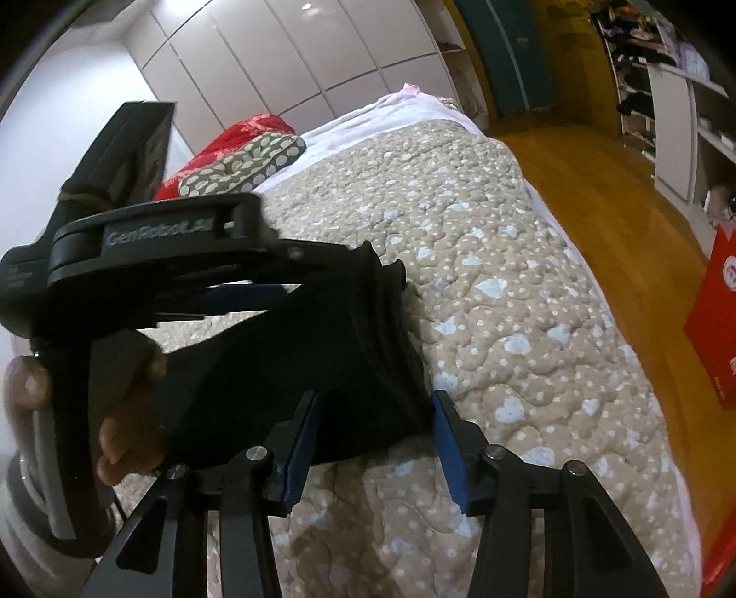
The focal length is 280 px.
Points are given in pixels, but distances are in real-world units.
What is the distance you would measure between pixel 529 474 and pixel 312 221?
32.0cm

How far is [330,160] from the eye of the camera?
0.479m

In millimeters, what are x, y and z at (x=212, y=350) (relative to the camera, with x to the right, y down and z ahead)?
(-130, 20, 209)

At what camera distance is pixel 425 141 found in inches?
12.49

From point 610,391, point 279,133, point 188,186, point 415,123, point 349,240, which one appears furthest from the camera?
point 279,133

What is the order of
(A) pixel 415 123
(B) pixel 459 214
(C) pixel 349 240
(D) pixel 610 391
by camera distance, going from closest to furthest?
(D) pixel 610 391 → (B) pixel 459 214 → (C) pixel 349 240 → (A) pixel 415 123

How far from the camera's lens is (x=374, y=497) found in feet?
0.349

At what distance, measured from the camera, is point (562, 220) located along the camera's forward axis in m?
0.936

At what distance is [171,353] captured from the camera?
24.0cm

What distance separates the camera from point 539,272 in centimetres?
14.7

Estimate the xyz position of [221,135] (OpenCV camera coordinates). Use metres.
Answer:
(-0.685, -0.887, 0.964)

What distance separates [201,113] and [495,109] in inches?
100.22

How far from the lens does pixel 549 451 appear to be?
0.088 metres

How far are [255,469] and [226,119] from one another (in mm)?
2514

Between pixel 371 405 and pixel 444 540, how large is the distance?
0.225ft

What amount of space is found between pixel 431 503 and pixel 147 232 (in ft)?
0.474

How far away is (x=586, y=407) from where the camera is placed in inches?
3.61

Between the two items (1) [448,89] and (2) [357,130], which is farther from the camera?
(1) [448,89]

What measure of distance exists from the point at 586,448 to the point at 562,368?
39 mm

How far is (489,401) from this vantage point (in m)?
0.113

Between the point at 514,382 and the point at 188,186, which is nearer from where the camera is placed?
the point at 514,382

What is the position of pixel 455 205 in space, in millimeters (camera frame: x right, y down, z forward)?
(71, -101, 213)

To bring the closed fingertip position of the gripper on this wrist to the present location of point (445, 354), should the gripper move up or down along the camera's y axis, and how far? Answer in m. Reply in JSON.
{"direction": "up", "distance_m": 0.023}

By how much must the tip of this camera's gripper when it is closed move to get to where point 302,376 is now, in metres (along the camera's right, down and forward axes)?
(-0.038, -0.009, 0.025)

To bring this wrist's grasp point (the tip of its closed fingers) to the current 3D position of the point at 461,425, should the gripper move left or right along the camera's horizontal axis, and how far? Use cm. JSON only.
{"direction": "right", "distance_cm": 3.1}

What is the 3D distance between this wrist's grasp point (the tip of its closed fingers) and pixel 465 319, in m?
0.065

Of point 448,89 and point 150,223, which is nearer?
point 150,223
